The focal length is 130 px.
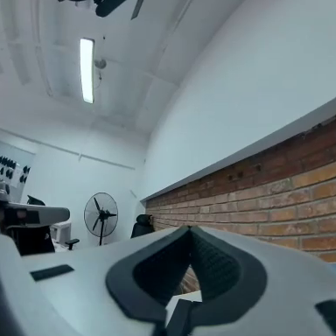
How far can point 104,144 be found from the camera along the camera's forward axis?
2983mm

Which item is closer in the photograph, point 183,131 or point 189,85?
point 183,131

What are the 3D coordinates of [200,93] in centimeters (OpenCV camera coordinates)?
(27.6, -68.0, 108.2)

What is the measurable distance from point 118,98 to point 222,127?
8.314 ft

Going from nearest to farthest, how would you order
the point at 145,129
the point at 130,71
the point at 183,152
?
1. the point at 183,152
2. the point at 130,71
3. the point at 145,129

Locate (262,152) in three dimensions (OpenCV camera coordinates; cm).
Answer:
(45.5, -7.3, 54.1)

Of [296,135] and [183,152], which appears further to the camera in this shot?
[183,152]

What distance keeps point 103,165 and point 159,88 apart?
6.392 ft

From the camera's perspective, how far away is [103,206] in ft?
7.652

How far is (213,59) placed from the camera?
970mm

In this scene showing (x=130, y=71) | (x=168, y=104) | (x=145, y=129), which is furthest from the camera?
(x=145, y=129)

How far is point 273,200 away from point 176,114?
57.24 inches

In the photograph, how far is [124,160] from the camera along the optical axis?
303.3 cm

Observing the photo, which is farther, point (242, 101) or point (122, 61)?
point (122, 61)

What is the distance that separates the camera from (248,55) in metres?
0.539

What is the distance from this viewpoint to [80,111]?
3.001 m

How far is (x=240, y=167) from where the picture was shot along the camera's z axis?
665 millimetres

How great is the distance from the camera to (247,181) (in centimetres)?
59.3

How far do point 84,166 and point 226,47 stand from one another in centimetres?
310.9

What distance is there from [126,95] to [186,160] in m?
2.154

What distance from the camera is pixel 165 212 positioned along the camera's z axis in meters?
1.581

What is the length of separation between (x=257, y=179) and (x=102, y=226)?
2523mm

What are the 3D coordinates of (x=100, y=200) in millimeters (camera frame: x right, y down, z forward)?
(-1265, 590, 2362)
